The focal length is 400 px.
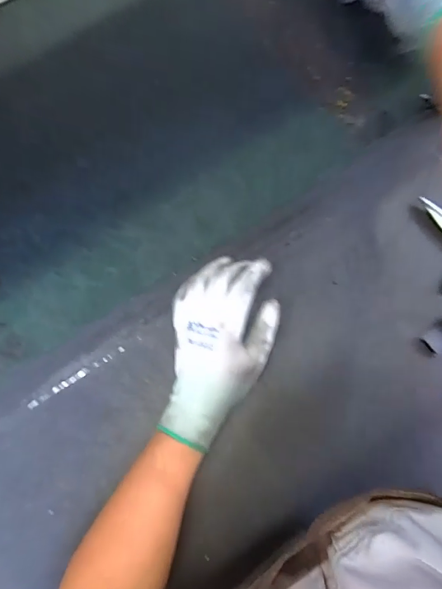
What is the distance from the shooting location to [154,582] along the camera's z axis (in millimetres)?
317

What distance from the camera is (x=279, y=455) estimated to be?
1.246 feet

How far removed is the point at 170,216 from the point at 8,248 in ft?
0.599

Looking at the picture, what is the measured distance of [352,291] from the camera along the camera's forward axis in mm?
433

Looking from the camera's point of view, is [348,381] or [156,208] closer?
[348,381]

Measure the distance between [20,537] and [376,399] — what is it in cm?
38.0

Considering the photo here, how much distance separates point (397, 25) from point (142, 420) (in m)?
0.480

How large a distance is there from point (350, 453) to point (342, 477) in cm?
2.5

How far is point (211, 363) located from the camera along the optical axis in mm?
349

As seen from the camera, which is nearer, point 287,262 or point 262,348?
point 262,348

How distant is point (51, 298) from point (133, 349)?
106 millimetres

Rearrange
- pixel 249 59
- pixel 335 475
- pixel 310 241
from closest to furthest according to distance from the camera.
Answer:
pixel 335 475
pixel 310 241
pixel 249 59

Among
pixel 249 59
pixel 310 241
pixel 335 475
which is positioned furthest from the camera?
pixel 249 59

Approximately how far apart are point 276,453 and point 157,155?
346mm

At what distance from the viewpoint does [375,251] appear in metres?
0.440

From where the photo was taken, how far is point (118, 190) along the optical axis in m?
0.465

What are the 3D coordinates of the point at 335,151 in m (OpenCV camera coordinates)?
(0.130, -0.156, 0.467)

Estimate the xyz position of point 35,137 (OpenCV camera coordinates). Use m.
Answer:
(-0.213, -0.178, 0.495)

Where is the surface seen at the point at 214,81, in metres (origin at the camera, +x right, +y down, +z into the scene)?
(-0.007, -0.241, 0.494)

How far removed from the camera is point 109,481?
1.263 feet

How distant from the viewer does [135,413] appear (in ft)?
1.315

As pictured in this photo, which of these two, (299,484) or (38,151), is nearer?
(299,484)

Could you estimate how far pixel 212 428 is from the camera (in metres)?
0.353
